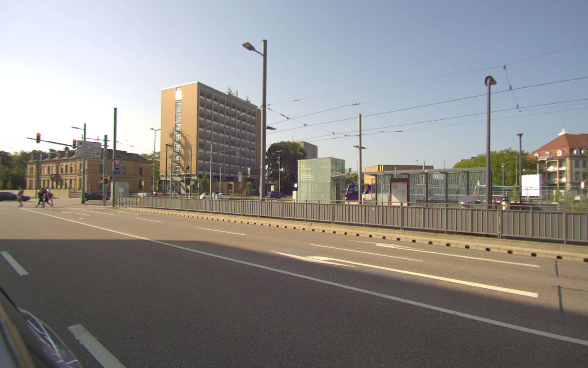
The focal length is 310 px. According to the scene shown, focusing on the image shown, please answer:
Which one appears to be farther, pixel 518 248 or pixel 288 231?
pixel 288 231

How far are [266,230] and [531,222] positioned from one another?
8.62m

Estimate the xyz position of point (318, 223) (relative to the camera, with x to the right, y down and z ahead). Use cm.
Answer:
(120, 165, 1275)

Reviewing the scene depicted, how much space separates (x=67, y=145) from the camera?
93.6ft

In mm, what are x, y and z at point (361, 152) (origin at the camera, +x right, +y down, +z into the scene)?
(5574, -2279, 23530)

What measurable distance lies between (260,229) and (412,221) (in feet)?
19.4

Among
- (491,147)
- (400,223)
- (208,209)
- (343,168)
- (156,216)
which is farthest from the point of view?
(343,168)

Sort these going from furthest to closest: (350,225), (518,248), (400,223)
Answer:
(350,225) → (400,223) → (518,248)

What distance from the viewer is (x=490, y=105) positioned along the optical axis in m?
9.05

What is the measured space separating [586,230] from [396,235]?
4.69m

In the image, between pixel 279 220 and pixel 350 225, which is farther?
pixel 279 220

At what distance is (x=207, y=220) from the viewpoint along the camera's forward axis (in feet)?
55.1

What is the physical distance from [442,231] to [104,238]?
10.8 meters

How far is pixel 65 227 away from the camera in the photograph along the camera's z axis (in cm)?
1199

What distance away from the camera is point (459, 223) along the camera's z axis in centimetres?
945

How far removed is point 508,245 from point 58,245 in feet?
39.9

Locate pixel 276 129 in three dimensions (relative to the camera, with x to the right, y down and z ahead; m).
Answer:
(-0.71, -2.74, 16.14)

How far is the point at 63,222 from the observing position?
45.4 ft

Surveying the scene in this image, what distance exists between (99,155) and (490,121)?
32.7 m

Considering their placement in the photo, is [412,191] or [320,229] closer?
[320,229]

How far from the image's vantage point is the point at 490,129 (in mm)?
9100

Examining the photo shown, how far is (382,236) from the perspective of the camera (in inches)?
411

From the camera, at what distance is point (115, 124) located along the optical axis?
28.8 metres
